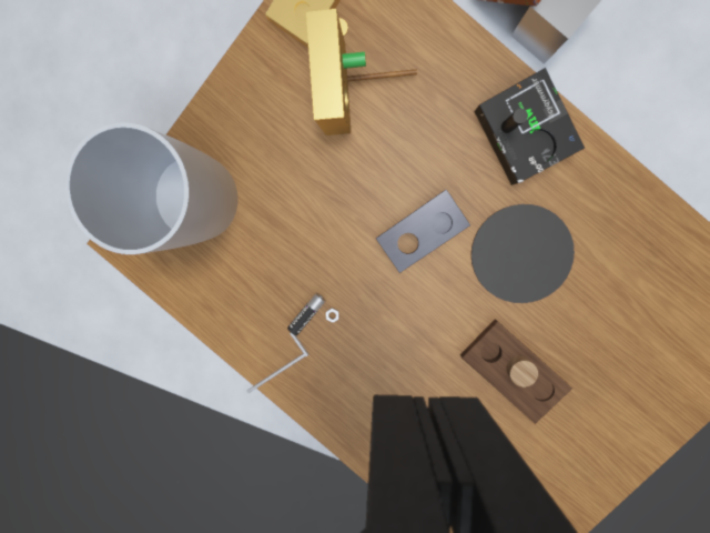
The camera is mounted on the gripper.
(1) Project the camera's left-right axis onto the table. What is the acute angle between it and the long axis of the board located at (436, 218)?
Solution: About 35 degrees
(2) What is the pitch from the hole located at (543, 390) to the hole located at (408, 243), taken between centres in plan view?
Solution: About 206 mm
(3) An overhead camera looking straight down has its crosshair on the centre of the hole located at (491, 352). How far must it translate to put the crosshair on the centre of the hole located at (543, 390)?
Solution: About 66 mm
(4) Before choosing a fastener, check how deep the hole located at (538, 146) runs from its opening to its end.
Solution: About 7 mm
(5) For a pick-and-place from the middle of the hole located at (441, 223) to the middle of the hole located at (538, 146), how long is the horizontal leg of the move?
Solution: About 112 mm
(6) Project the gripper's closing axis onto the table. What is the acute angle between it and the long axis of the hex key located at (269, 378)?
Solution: About 36 degrees
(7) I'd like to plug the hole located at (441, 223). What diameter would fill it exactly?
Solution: About 22 mm
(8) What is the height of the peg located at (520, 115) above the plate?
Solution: About 40 mm
